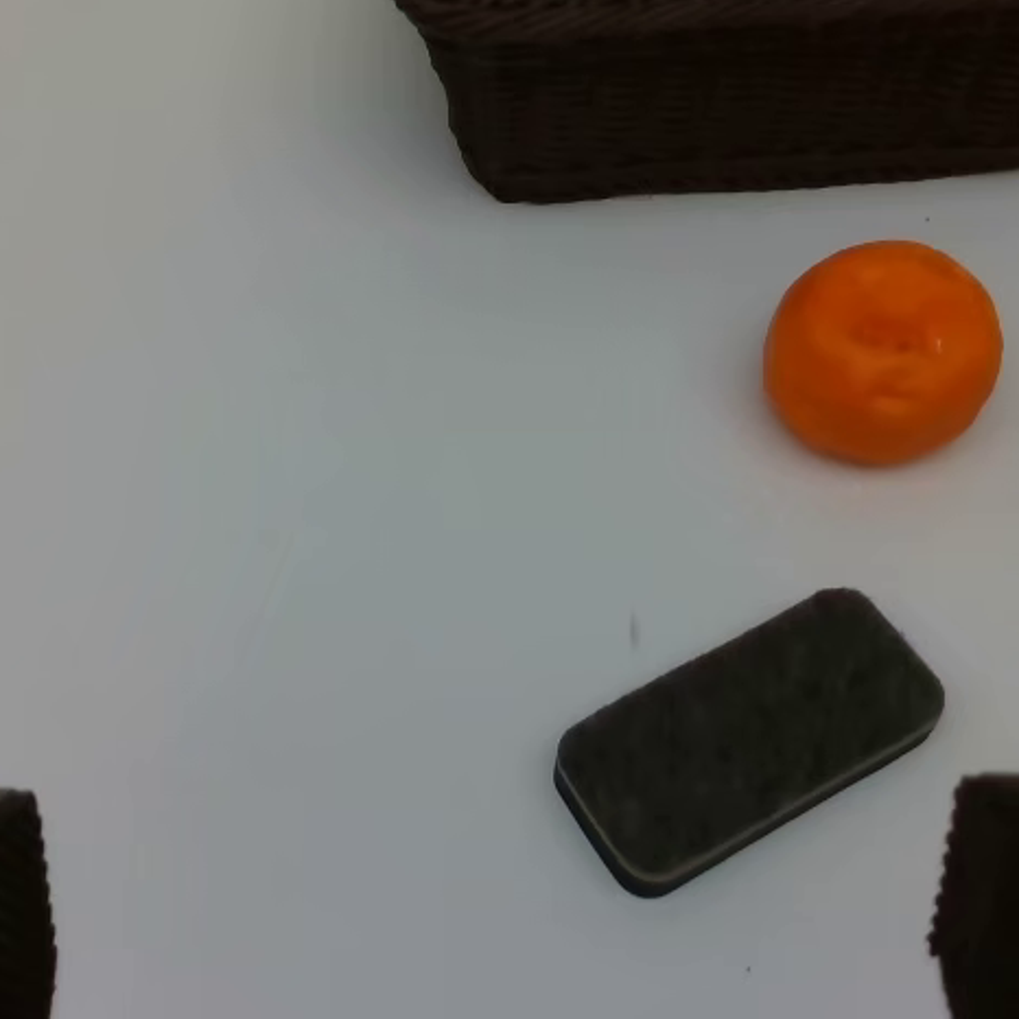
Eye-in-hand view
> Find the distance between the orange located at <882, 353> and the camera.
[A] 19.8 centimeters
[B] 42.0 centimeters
B
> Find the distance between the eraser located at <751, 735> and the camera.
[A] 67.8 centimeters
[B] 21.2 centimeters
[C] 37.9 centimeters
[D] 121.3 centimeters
C
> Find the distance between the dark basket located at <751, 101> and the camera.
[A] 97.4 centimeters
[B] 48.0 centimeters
B
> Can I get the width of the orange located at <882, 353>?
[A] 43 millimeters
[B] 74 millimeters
B
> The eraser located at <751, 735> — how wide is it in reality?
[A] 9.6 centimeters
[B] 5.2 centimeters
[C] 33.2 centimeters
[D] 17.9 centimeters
B
